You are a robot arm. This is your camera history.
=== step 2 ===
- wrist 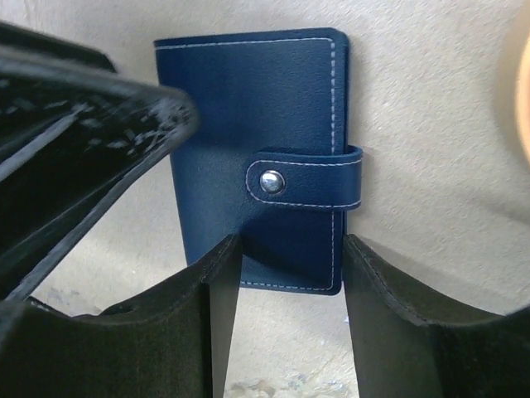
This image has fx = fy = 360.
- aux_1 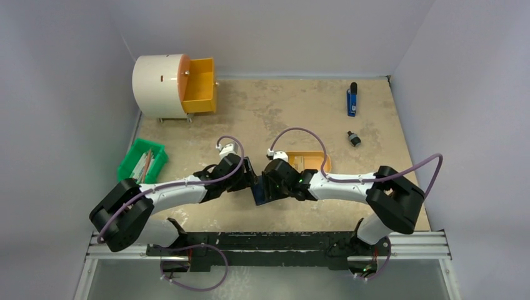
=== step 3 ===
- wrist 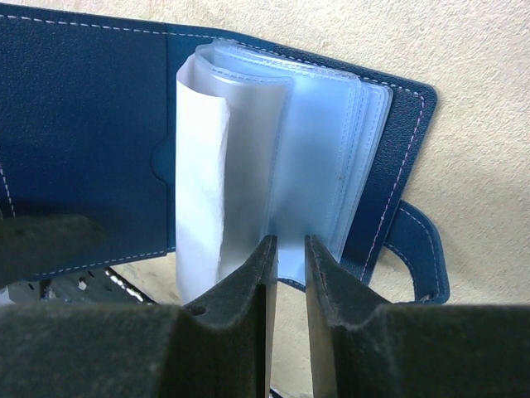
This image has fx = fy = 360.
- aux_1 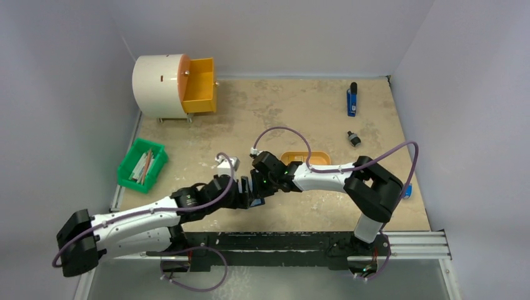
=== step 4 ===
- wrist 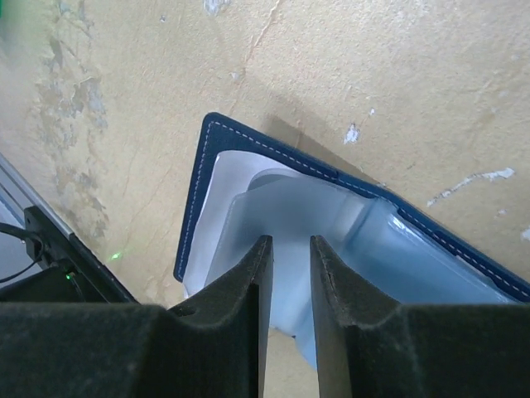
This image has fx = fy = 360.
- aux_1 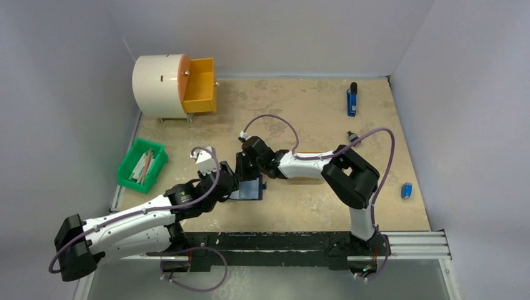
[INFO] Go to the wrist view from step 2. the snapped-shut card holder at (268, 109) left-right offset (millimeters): 8 left
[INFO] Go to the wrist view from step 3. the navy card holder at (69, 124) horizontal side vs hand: left
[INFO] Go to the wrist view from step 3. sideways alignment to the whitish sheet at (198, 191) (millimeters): 31 left
